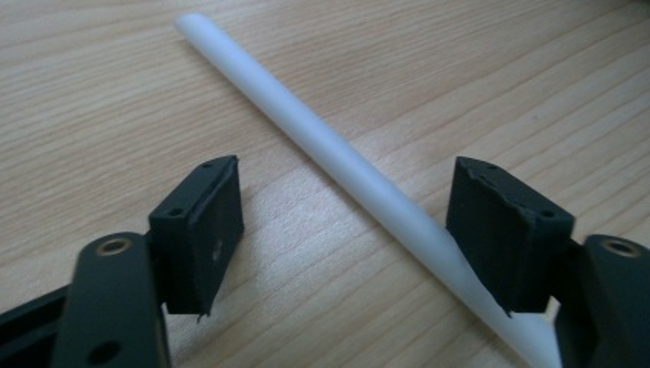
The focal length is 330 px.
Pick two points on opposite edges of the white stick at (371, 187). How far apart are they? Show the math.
Physical size ≈ 1.1 cm
Edges: (359, 202), (382, 177)
Size in the image = √((382 − 359)² + (202 − 177)²) = 34 px
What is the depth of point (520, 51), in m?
0.141
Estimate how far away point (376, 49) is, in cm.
13.7
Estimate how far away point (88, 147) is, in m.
0.114
